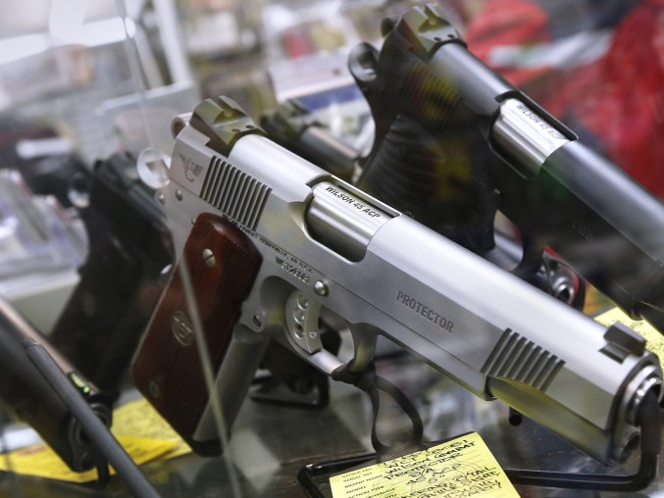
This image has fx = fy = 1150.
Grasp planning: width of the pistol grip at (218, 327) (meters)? About 0.054 m, judging by the image.
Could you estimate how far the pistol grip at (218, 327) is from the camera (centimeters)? 52.6 cm, roughly.
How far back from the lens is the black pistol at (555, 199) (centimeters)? That's 49.0 cm.
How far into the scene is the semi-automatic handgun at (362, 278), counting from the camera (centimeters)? The depth is 46.6 cm.
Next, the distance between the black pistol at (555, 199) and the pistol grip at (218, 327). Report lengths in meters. I'd say 0.162 m.
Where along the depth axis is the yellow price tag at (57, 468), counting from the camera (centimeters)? It's about 54.0 cm away.
